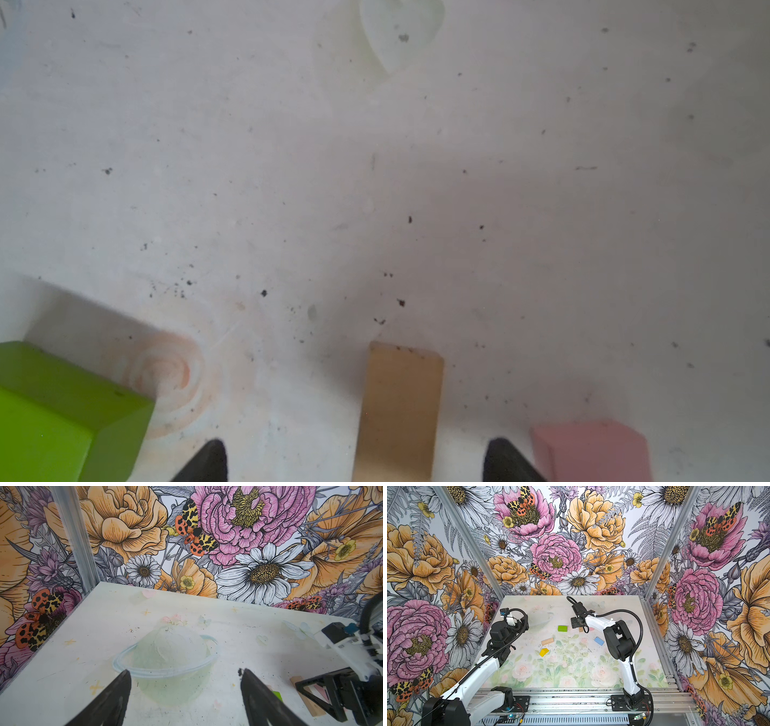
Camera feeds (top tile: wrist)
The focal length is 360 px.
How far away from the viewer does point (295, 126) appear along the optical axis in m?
0.14

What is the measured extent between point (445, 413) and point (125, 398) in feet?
0.38

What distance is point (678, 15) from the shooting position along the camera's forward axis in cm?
14.7

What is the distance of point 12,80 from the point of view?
0.14m

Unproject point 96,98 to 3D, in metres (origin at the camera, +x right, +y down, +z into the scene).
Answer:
(-0.118, -0.055, 0.141)

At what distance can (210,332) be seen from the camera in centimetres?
13.1

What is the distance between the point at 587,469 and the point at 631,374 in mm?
36

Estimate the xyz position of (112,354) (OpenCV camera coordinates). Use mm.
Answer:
(-104, 41, 129)

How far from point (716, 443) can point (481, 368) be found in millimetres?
81

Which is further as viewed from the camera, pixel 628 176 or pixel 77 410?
pixel 628 176

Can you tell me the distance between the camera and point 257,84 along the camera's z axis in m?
0.14

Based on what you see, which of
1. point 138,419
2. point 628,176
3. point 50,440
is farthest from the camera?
point 628,176

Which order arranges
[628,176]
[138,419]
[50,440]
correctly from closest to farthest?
1. [50,440]
2. [138,419]
3. [628,176]

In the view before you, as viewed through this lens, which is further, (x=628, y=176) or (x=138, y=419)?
(x=628, y=176)

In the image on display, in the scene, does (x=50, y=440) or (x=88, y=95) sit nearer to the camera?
(x=50, y=440)

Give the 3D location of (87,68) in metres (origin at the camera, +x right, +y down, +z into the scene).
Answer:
(-0.123, -0.067, 0.142)

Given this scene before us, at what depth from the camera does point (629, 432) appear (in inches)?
4.66

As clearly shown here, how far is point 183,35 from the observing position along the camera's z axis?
0.473 ft

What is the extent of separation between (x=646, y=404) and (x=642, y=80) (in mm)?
109

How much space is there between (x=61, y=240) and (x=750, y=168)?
0.847 ft

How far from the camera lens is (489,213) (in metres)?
0.14

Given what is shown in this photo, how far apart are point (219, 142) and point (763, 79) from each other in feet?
0.66

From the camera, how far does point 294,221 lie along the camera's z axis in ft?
0.45
